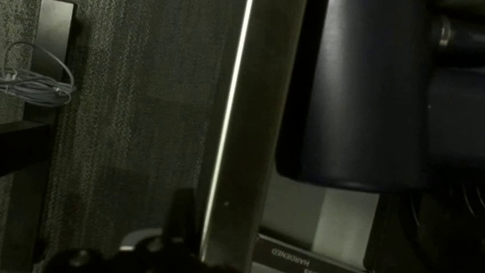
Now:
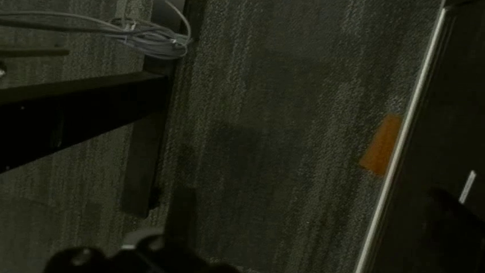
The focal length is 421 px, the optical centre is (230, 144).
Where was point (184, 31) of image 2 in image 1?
[67, 80]
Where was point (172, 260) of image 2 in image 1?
on the gripper
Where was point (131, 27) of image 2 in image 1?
[12, 77]
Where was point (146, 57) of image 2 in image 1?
[27, 106]
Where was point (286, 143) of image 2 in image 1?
[174, 184]
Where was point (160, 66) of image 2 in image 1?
[42, 115]
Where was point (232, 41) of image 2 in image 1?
[115, 89]
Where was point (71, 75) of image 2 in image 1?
out of view
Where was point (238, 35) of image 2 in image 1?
[121, 84]
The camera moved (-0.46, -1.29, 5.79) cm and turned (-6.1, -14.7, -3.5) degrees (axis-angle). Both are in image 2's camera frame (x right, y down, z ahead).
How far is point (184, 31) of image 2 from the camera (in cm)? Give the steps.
Match in image 1: (67, 80)
Lens distortion: small
Corrected for the turn = (67, 80) rotated by (6.1, 14.7, 3.5) degrees = (185, 32)
Shift in x = 185 - 184 = 1 px, too small to triangulate
Depth by eye ≈ 92.5 cm
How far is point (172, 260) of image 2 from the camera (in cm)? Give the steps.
Match in image 1: it moves with the camera, so can't triangulate
Depth by eye ≈ 10.8 cm
